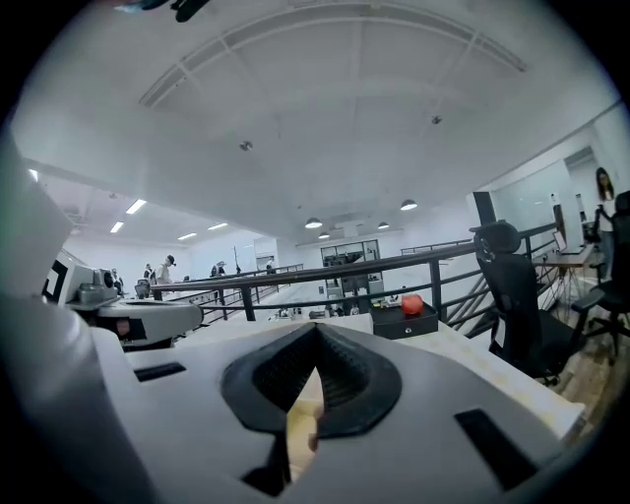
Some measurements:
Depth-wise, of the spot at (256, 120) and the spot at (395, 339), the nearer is the spot at (395, 339).
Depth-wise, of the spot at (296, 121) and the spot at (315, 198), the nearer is the spot at (296, 121).
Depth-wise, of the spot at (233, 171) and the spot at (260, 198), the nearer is the spot at (233, 171).
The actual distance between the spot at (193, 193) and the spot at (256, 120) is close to 1.8 meters.
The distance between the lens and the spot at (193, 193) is 2.2 meters.
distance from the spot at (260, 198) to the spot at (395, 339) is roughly 4.3 meters
